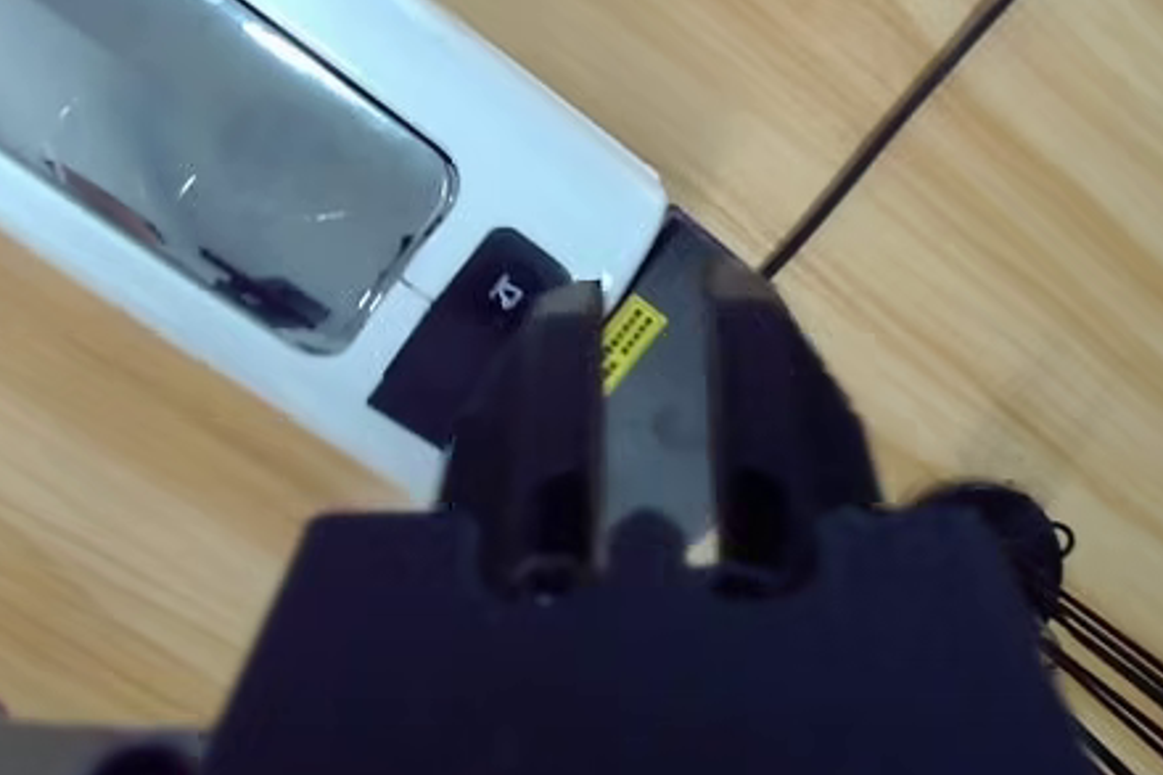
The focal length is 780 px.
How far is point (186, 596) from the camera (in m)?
0.38
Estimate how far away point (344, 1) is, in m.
0.16
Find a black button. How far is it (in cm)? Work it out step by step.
Pixel: (437, 371)
Opposite edges: (402, 425), (534, 246)
Size in pixels = √((534 − 402)² + (425 − 246)²) = 222 px
Real size ≈ 4.7 cm
Depth = focal length × real size ÷ size in pixels = 780 × 4.7 ÷ 222 = 16.5 cm
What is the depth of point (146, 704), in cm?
38.6
